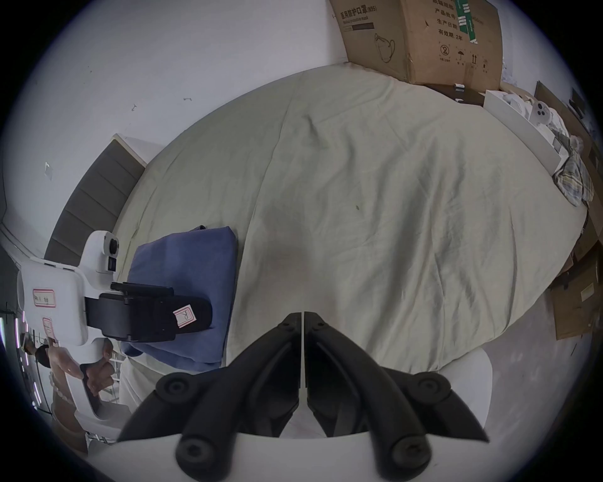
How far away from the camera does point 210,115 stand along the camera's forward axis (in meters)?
0.734

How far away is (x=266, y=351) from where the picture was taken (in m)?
0.064

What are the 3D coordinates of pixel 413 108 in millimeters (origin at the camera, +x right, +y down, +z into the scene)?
(240, -284, 260)

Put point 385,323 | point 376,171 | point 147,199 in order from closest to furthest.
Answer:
point 385,323, point 376,171, point 147,199

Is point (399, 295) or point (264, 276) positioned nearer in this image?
point (399, 295)

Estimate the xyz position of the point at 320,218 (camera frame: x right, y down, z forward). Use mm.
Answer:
(22, -26, 205)

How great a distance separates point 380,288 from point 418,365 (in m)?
0.083

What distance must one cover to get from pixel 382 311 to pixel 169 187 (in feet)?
1.889

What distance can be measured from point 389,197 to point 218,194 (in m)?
0.276

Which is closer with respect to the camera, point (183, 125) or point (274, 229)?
point (274, 229)

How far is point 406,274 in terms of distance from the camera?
5.85 inches

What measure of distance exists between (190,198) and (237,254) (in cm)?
22.3

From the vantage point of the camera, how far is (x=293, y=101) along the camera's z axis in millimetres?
412

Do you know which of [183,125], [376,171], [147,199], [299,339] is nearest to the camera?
[299,339]

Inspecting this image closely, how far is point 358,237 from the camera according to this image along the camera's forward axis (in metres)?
0.181

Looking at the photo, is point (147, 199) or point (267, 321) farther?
point (147, 199)

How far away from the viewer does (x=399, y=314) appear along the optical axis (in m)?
0.136

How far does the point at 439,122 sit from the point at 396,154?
163 millimetres

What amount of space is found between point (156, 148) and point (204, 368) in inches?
54.62

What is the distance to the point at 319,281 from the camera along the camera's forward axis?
0.569 feet

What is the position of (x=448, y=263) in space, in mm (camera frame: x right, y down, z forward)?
(146, 21, 136)

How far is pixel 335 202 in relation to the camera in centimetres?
20.9

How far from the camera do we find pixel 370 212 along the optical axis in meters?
0.189
